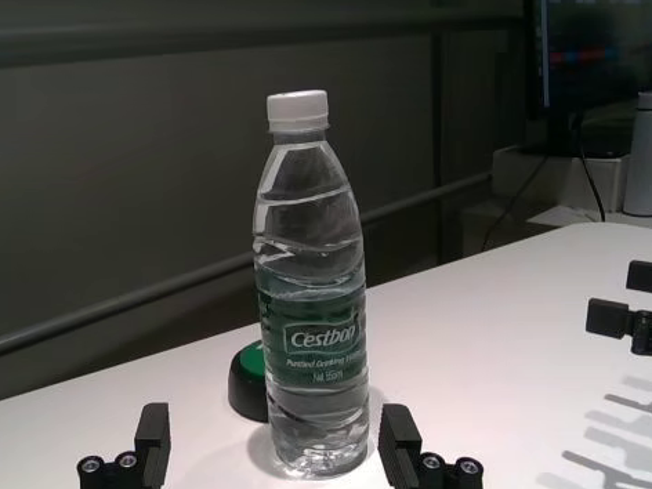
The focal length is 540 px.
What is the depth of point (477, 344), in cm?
47.4
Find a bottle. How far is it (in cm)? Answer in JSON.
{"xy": [308, 228], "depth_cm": 28.5}
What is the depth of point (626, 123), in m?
1.24
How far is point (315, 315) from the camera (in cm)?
29.7
